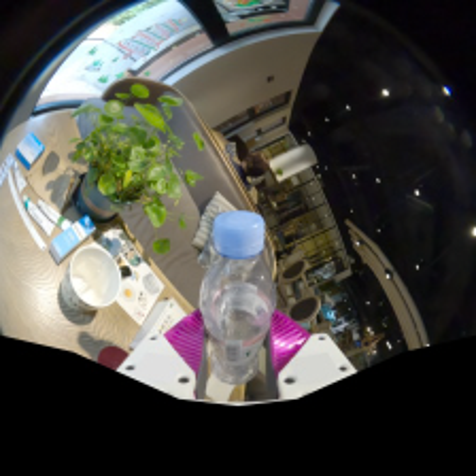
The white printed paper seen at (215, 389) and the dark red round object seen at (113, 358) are 34.1 centimeters apart.
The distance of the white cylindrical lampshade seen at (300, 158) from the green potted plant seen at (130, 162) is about 511.2 centimeters.
